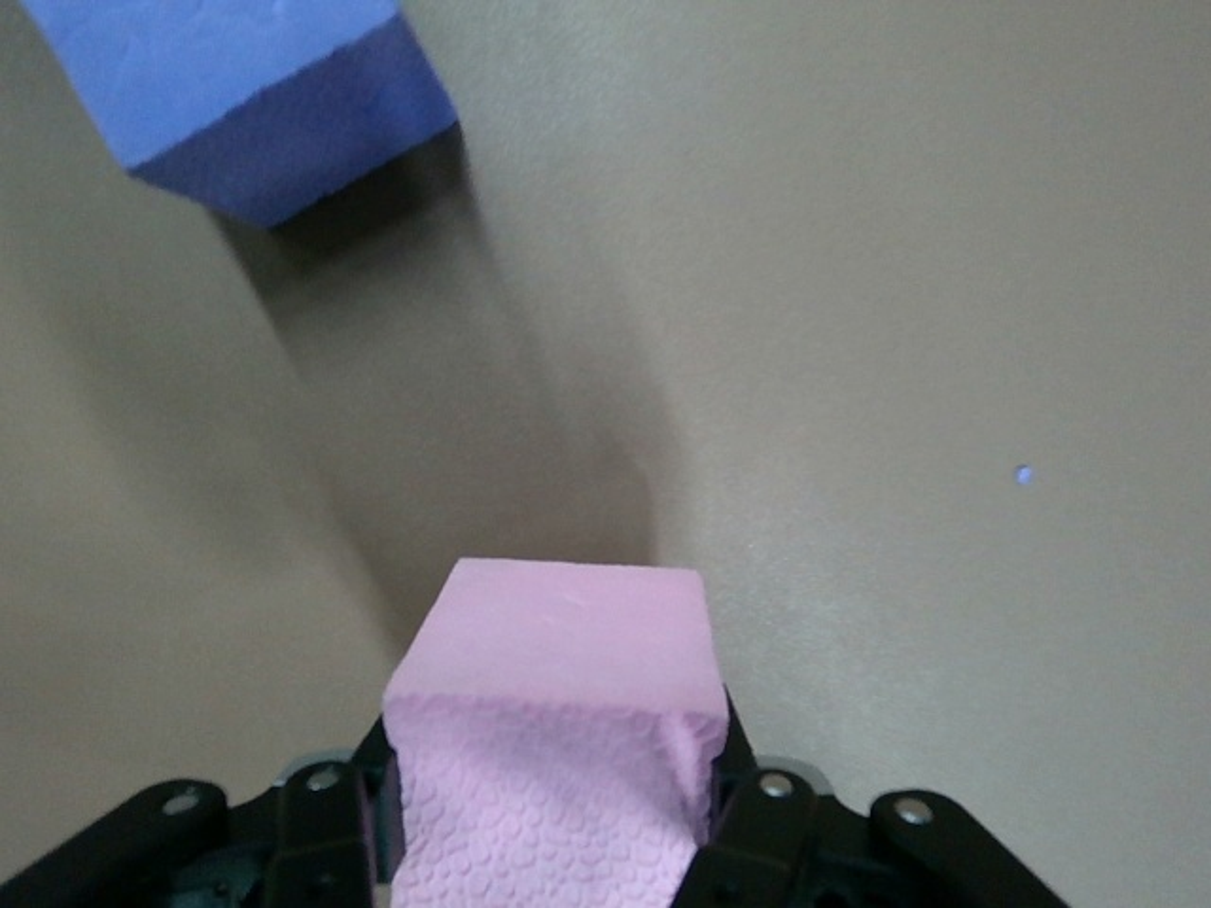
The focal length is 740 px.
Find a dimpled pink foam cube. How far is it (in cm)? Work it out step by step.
Pixel: (557, 704)
Endpoints: (388, 733), (725, 733)
Size in the image = 725 - 388 = 337 px
Physical size: about 5.8 cm
Distance = focal length * physical size / size in the image = 740 * 5.8 / 337 = 12.7 cm
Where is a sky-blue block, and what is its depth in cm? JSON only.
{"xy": [246, 104], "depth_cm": 13.1}
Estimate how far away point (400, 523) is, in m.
0.202
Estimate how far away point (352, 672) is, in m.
0.208
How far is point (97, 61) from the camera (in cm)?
12.9
